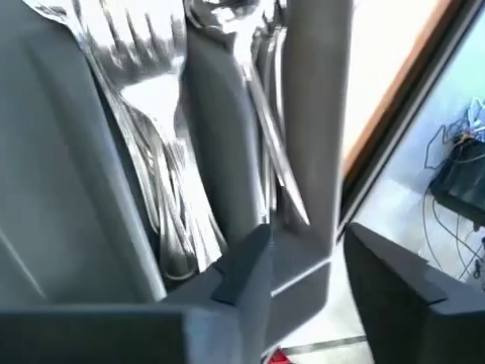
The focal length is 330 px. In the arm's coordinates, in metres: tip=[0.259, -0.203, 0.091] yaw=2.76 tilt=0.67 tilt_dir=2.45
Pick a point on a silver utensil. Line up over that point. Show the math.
Silver utensil: pixel (227, 19)
Where the gripper would land: (195, 144)
Gap right in the picture ≈ 0.018 m
Gap up in the picture ≈ 0.060 m
Picture right, in the arm's axes = (cos(yaw), sin(yaw)) = (cos(2.76), sin(2.76)) = (-0.928, 0.372)
Picture up, in the arm's axes = (-sin(yaw), cos(yaw)) = (-0.372, -0.928)
Move = gap right × picture right + gap up × picture up = 0.018 × (-0.928, 0.372) + 0.060 × (-0.372, -0.928) = (-0.039, -0.049) m
Goal = tip + move = (0.259, -0.203) + (-0.039, -0.049) = (0.220, -0.252) m
Length of the move = √((-0.039)² + (-0.049)²) = 0.063 m
Lined up to begin with (within 0.02 m)? 0.063 ≥ 0.02, so no
